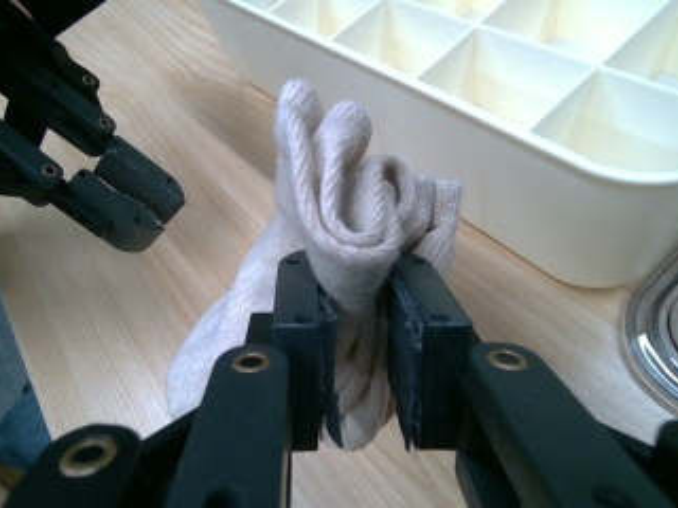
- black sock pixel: Black sock not found.
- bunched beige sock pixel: (354, 225)
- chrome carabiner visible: No.
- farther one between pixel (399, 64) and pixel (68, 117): pixel (399, 64)
